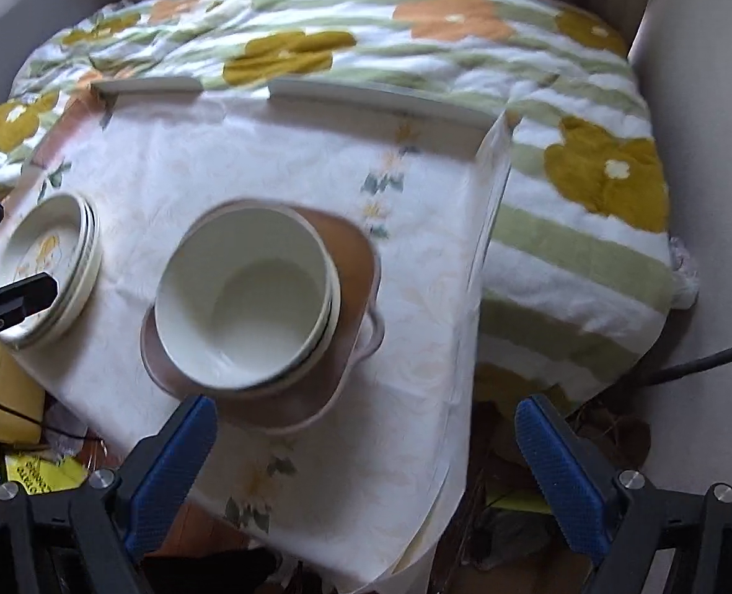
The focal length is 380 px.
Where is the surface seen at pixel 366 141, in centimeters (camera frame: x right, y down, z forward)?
(0.1, -14.1, 32.8)

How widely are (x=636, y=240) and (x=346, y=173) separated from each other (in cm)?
41.9

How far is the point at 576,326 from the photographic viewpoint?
0.45 meters

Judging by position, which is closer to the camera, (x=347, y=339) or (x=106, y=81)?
(x=347, y=339)

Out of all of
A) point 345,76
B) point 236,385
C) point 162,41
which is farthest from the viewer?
point 162,41

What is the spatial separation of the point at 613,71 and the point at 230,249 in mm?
855

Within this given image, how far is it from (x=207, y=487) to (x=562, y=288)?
449mm

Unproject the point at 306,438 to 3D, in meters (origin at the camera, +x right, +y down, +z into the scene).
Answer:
(-0.039, 0.093, 0.235)

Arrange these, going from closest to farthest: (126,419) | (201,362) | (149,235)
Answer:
(201,362) < (126,419) < (149,235)

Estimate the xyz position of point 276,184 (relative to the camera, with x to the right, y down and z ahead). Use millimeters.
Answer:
(-78, -98, 319)

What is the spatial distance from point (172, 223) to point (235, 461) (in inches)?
8.60

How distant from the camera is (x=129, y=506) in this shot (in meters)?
0.06

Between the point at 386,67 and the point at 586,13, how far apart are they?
0.67 metres

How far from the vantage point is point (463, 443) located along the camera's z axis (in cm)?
19.4

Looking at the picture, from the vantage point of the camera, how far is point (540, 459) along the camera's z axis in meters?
0.10

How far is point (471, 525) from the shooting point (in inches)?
30.59

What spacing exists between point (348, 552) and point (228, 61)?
880mm

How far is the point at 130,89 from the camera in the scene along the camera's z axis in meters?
0.40

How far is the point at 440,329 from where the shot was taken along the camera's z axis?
0.26m

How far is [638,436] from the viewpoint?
1.761 feet

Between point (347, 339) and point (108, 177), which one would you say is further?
point (108, 177)

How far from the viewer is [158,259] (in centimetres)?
30.2
